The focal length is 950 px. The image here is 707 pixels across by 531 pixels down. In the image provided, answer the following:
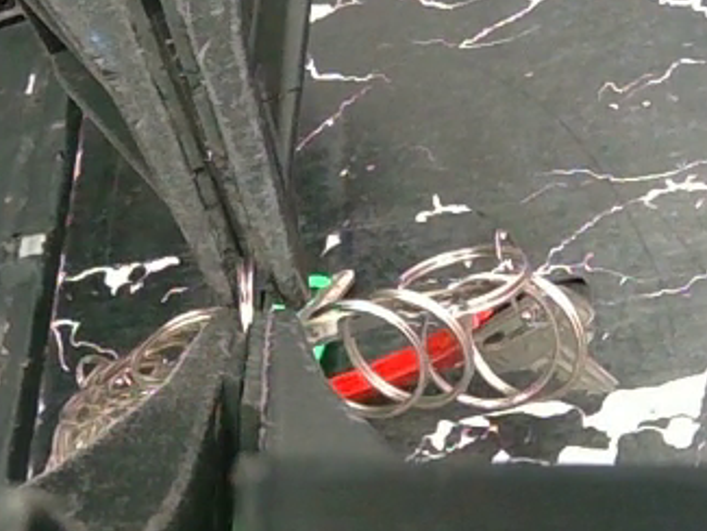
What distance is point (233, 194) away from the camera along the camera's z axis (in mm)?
145

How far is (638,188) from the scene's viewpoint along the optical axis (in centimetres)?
27.2

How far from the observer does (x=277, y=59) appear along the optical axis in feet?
0.575

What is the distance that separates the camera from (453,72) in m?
0.308

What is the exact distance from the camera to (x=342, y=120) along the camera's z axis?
0.313 meters

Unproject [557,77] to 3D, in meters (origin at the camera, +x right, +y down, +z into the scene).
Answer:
(0.063, -0.059, 0.296)

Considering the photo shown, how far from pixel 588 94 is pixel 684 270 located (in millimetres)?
65

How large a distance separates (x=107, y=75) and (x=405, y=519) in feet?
0.383

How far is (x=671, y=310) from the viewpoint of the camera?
0.253m

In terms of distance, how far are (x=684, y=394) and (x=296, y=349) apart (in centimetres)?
15.2

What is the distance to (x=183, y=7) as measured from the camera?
137mm

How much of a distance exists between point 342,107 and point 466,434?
0.395 ft

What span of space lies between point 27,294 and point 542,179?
176 mm

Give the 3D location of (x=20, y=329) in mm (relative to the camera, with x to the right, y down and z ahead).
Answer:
(-113, 21, 314)

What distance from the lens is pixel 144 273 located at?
307 millimetres

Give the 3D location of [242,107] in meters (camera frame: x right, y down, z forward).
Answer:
(-0.017, -0.024, 0.141)

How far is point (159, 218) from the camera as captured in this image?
1.035ft

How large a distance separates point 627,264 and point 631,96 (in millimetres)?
56
